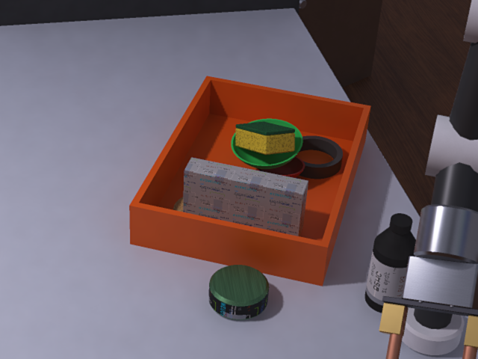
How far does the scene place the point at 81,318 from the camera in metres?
1.35

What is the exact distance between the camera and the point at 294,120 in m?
1.75

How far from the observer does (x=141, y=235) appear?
4.815 ft

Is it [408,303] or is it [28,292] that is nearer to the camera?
[408,303]

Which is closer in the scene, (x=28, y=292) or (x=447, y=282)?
(x=447, y=282)

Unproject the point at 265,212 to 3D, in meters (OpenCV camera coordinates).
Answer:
(0.041, 0.051, 1.484)

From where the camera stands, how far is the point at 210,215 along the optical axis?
4.973ft

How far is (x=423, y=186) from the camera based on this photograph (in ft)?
8.84

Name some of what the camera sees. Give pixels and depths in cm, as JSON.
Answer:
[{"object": "bottle", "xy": [390, 261], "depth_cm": 133.3}, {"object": "box", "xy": [245, 196], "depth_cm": 147.7}]

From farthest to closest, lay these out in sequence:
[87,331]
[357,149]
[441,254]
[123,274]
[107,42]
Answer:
[107,42], [357,149], [123,274], [87,331], [441,254]

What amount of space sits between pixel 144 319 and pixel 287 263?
0.23m

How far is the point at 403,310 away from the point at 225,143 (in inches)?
28.82

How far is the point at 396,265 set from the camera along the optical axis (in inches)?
52.51

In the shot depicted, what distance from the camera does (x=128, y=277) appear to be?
4.673 ft

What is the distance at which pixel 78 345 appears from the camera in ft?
4.30

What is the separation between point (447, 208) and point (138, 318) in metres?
0.52

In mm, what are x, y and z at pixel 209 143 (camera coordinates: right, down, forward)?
(-52, -64, 1708)

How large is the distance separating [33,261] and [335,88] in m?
0.73
